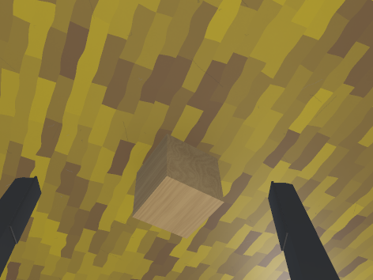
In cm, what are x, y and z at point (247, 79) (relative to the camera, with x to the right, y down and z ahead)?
(3.1, -3.1, 19.1)

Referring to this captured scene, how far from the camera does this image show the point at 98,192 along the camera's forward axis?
23.5 centimetres

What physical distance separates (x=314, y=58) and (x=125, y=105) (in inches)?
3.90

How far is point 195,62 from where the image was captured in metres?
0.184

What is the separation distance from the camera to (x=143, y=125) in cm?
20.5

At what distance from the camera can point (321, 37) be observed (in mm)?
179

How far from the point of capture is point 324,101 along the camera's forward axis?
201 mm

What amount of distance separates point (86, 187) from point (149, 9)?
0.120m

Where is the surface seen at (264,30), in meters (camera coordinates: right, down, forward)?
(0.036, -0.051, 0.175)

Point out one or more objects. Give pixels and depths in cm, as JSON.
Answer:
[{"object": "cube", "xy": [177, 187], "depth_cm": 18.6}]

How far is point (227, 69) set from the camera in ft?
0.612

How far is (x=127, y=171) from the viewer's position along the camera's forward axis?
225mm

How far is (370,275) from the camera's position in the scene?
0.304 m
